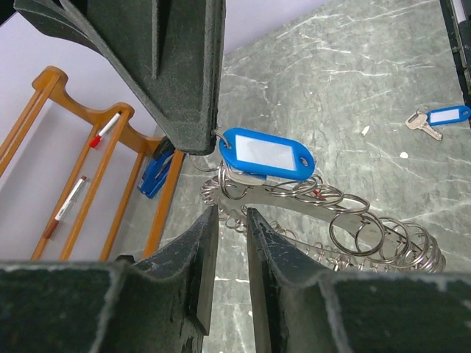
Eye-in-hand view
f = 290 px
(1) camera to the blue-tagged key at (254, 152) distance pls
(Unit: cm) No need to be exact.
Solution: 13
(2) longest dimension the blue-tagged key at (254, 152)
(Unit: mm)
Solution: 47
